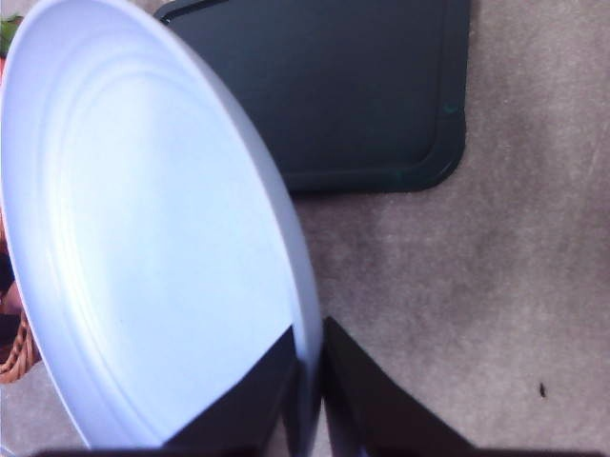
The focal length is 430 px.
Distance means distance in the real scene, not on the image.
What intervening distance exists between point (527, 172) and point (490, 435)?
0.117 m

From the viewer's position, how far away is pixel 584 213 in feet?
0.600

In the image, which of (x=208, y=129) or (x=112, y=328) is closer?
(x=208, y=129)

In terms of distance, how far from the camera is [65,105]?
178mm

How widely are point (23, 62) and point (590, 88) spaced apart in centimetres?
23.3

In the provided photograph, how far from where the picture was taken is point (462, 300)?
0.202 m

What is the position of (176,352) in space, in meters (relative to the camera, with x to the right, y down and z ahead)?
(-0.057, 0.052, 0.181)

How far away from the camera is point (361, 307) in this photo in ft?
0.745

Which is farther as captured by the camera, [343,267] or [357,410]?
[343,267]

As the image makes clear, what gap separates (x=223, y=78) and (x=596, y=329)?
0.267 m

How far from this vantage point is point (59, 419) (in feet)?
1.132

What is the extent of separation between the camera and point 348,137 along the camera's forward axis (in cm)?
24.6

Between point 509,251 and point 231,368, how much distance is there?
13.1 centimetres

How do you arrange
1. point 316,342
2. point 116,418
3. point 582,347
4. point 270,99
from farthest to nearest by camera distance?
point 270,99
point 116,418
point 582,347
point 316,342

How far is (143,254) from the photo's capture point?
0.185 metres

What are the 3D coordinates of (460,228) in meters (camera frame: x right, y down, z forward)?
(0.071, 0.001, 0.208)

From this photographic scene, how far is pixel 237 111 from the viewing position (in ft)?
0.312

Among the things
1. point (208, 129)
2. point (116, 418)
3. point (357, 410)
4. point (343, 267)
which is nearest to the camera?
point (357, 410)

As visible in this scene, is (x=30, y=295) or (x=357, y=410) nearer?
(x=357, y=410)

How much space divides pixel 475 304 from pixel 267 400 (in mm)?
146

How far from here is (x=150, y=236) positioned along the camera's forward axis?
0.178 meters

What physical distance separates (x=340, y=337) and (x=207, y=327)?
7.1 centimetres

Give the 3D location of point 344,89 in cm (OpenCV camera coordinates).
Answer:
(1.8, -8.1, 25.3)
